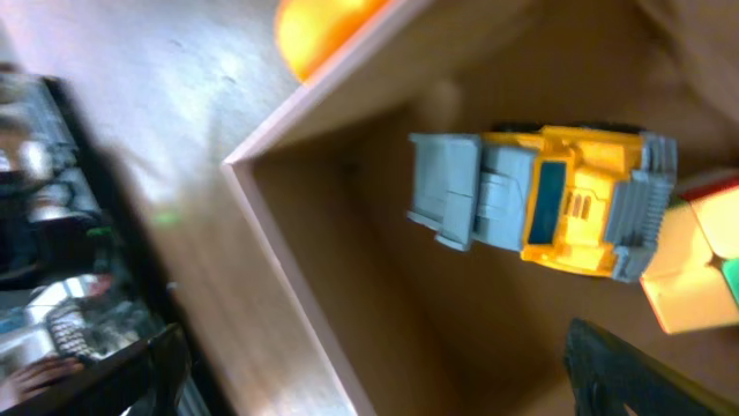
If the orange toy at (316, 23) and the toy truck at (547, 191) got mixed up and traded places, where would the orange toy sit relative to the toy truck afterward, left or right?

Right

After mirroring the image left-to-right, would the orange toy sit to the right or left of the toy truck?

Right

